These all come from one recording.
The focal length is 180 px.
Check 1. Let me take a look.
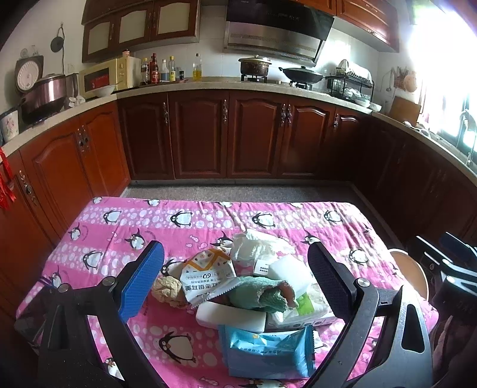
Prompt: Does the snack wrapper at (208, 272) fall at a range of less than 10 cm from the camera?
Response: No.

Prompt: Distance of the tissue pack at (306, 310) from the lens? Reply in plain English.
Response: About 19.4 cm from the camera.

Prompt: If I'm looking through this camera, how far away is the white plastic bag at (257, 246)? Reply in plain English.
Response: Its depth is about 28.6 cm.

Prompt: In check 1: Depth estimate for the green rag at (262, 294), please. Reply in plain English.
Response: Approximately 18.4 cm.

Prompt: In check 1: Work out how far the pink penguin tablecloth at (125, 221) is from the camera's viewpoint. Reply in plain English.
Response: Approximately 38.3 cm.

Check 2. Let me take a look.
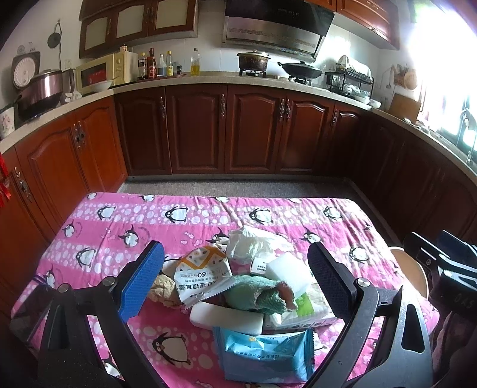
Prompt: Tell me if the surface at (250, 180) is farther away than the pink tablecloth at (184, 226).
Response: Yes.

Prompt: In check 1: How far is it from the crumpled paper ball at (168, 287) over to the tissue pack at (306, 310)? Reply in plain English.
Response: 20.0 cm

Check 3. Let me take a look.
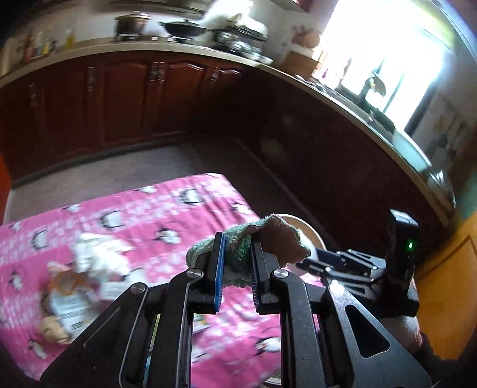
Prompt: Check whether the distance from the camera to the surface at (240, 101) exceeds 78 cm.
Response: Yes.

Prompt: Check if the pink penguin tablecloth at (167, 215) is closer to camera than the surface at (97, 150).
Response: Yes.

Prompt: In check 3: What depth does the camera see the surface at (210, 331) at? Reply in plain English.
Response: Its depth is about 23.8 cm.

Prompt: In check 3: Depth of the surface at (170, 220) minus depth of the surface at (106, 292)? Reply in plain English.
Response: Roughly 17.6 cm farther from the camera.

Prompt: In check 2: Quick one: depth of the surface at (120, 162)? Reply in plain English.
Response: 117.9 cm from the camera.

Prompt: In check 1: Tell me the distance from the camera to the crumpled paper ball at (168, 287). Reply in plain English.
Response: Around 23.5 cm.

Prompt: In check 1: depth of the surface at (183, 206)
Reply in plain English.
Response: About 44.7 cm from the camera.

